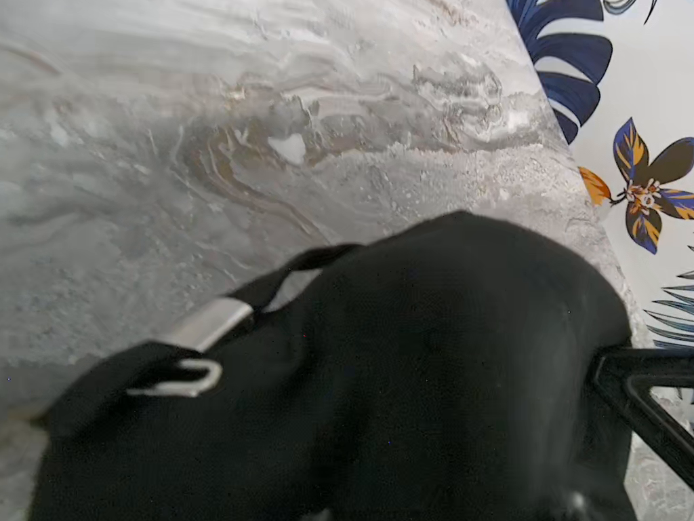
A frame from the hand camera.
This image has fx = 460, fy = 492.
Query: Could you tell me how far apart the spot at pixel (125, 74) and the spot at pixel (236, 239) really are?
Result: Roughly 3.4 inches in a straight line.
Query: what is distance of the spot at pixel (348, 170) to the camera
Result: That's 11.5 inches.
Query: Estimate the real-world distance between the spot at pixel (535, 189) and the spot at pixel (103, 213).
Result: They're about 12.3 inches apart.
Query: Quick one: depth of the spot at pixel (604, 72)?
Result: Maybe 17.8 inches.
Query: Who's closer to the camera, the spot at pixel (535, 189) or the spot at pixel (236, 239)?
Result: The closer one is the spot at pixel (236, 239).
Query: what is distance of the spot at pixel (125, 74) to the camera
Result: Roughly 9.9 inches from the viewpoint.
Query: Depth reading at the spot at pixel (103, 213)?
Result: About 9.0 inches.
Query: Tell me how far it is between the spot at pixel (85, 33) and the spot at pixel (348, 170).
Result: Approximately 5.3 inches.
